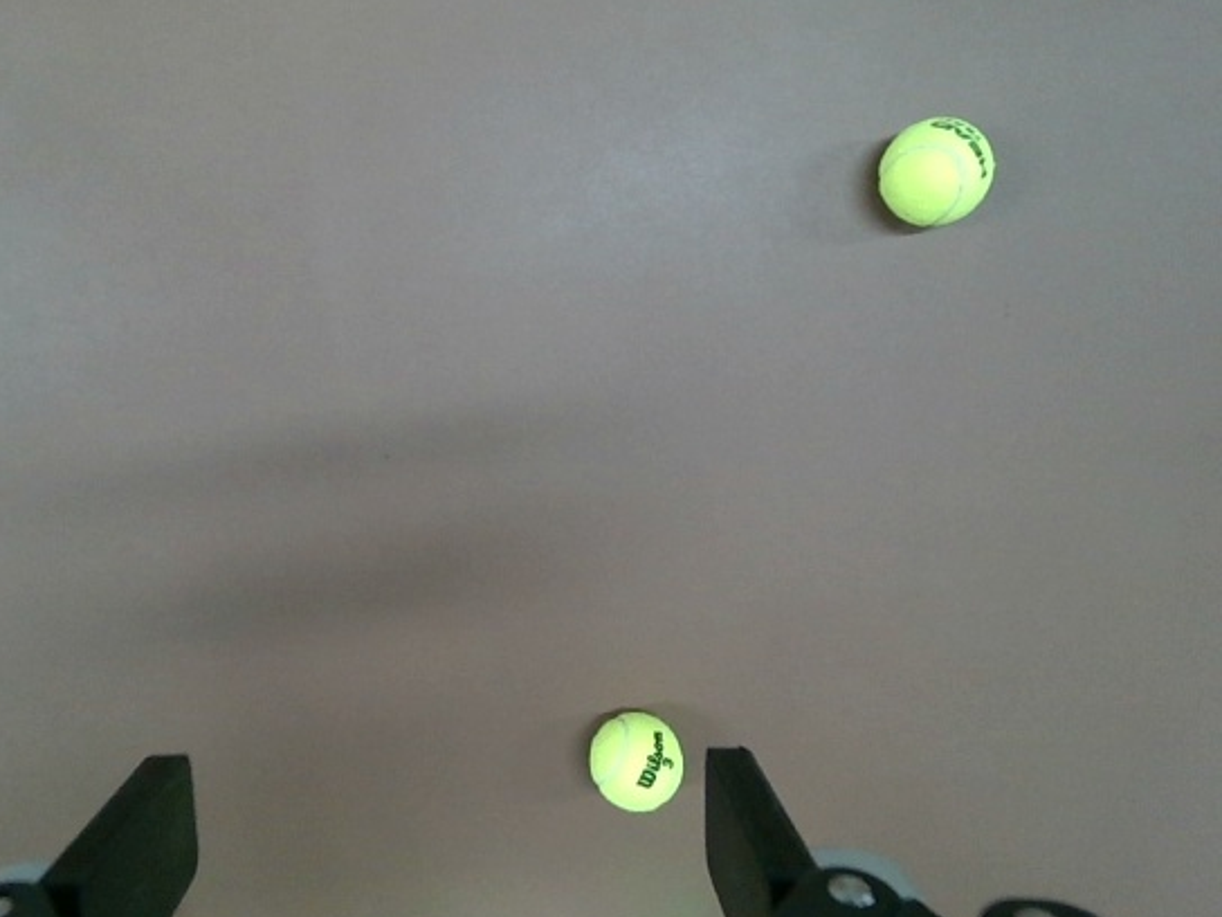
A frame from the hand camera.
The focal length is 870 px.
For a 9.2 cm opening, is the tennis ball at <935, 171> narrow enough?
Answer: Yes
